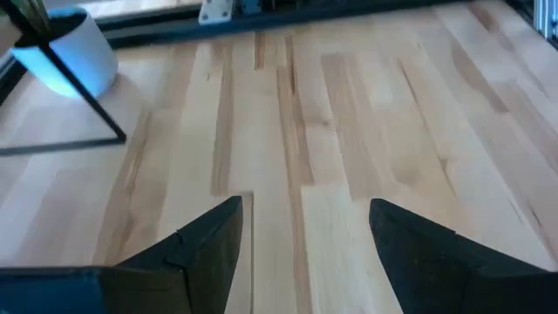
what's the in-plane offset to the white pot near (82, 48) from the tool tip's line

24.5 cm to the left; 6.6 cm up

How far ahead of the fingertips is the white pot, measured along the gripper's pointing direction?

around 25.6 cm

